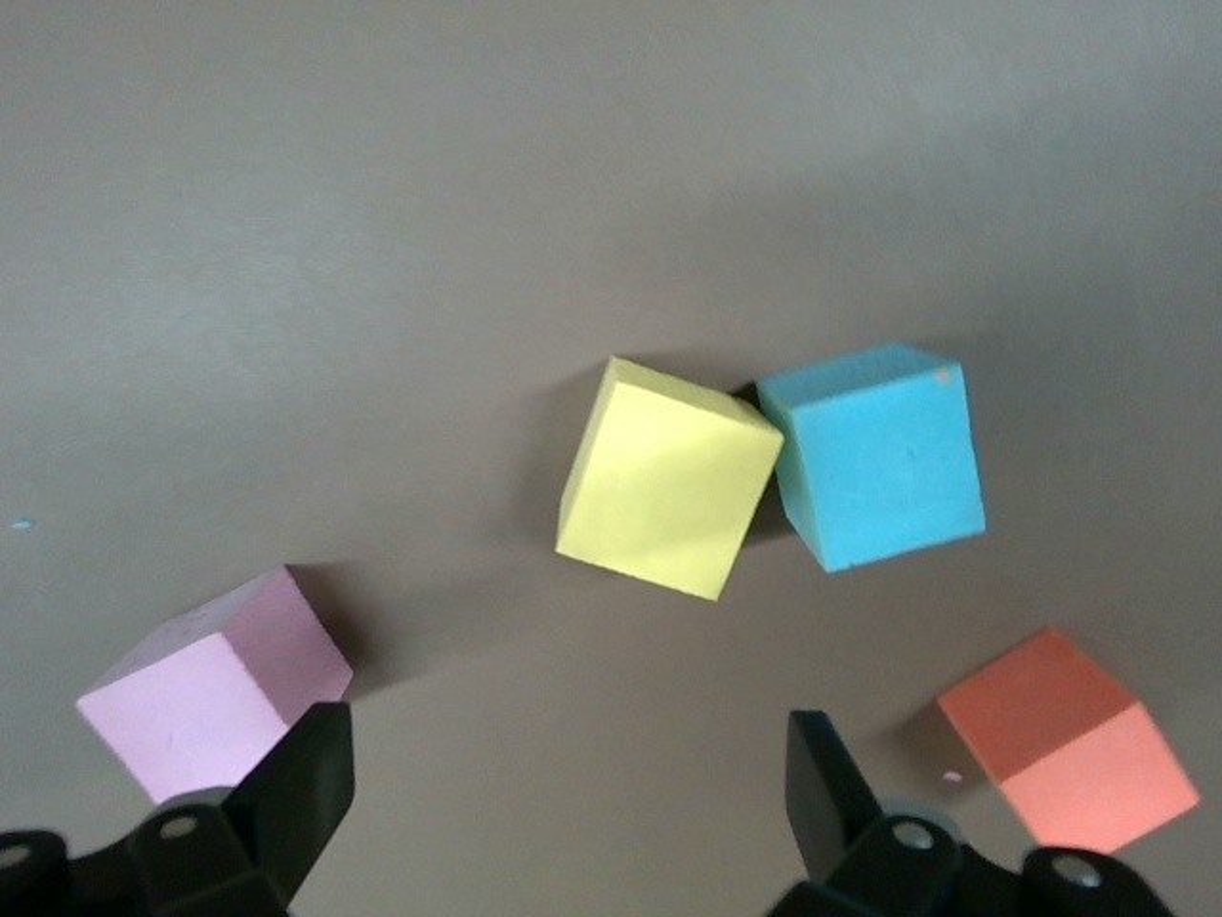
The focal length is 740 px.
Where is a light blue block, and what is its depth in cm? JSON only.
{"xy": [875, 469], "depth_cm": 25.0}
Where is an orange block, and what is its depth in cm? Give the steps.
Position in the image: (1072, 746)
Edge pixels: (1004, 794), (1137, 702)
Span in pixels = √((1137 - 1004)² + (794 - 702)²) = 162 px
Physical span ≈ 6.2 cm
Depth = focal length · physical span / span in pixels = 740 · 6.2 / 162 = 28.3 cm
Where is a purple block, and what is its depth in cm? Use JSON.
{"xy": [193, 707], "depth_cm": 26.7}
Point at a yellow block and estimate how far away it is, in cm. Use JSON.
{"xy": [676, 457], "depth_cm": 24.6}
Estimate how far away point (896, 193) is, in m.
0.280
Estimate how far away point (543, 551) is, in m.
0.317
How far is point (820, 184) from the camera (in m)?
0.278
